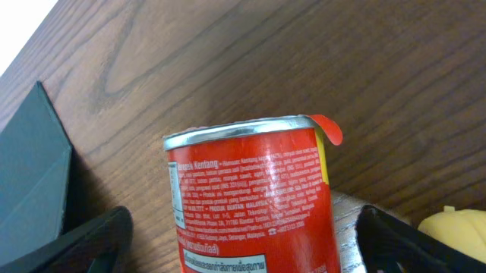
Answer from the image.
Input: Is the red can less than 6.9 centimetres from where the fingers end?
Options: Yes | No
Output: Yes
